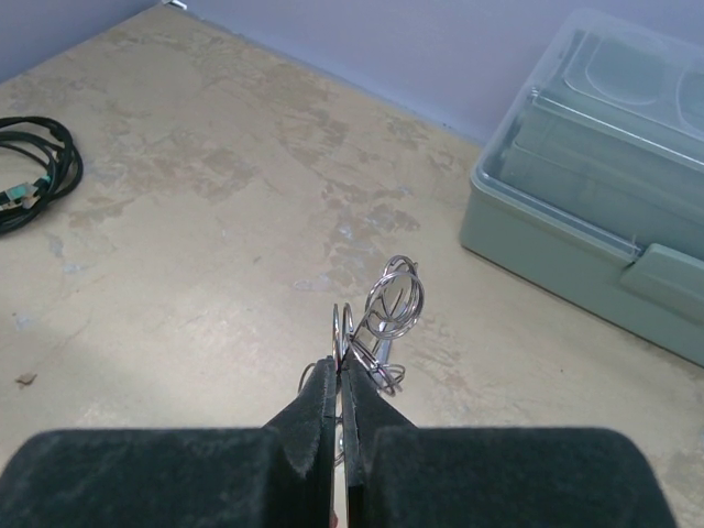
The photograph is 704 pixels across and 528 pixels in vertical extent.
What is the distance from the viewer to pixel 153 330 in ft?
1.52

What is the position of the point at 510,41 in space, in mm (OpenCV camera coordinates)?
(193, -271, 584)

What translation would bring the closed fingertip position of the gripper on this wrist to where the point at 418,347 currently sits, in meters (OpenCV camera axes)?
(0.070, 0.055, 0.332)

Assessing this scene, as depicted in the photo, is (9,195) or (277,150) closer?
(9,195)

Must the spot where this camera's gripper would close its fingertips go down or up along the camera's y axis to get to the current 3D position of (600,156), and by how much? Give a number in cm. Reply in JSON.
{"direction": "up", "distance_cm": 11.9}

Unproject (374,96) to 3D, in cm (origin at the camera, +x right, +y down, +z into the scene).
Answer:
(3.3, -25.0, 71.6)

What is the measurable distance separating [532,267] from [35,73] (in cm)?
72.2

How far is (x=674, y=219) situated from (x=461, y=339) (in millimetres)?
216

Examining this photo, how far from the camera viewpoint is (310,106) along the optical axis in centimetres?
68.8

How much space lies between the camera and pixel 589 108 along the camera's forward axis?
390 millimetres

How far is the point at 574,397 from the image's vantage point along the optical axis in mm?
464

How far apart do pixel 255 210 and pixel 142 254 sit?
135 mm

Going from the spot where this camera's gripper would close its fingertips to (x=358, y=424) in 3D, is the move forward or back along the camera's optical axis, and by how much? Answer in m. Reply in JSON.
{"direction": "back", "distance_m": 0.063}

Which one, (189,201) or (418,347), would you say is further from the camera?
(189,201)

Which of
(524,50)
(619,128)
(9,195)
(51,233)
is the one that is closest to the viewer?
(619,128)

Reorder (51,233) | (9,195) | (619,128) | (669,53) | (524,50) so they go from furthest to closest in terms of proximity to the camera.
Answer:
1. (524,50)
2. (51,233)
3. (9,195)
4. (669,53)
5. (619,128)

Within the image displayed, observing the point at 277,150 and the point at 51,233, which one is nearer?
the point at 51,233

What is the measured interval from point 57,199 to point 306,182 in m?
0.29

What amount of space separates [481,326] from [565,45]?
28.7 centimetres

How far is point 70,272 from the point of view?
0.49 metres

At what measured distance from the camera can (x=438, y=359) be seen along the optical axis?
0.47m

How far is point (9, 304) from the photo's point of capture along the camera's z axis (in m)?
0.46

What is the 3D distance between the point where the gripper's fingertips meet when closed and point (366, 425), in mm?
65

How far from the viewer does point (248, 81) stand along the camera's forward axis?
70.9 cm

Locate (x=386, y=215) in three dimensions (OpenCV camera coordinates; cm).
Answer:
(4.2, -5.9, 58.0)

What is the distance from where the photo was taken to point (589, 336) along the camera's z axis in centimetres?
50.6

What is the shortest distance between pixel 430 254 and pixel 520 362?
0.501ft
